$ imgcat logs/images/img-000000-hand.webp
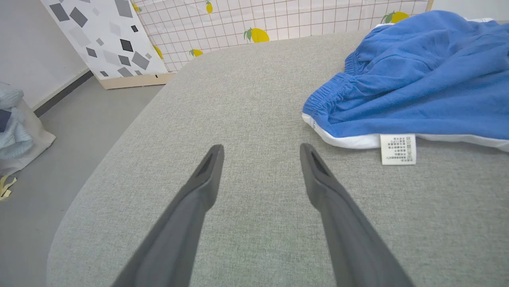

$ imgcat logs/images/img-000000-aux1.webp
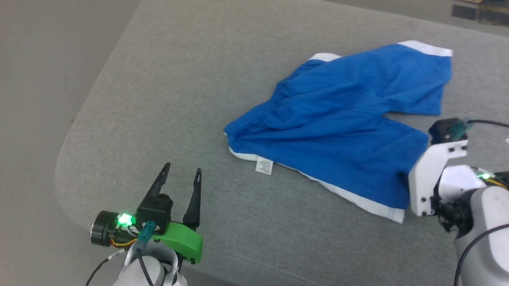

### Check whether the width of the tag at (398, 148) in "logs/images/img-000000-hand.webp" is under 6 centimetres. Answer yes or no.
yes

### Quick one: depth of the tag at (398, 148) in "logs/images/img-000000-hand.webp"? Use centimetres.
approximately 17.0 centimetres

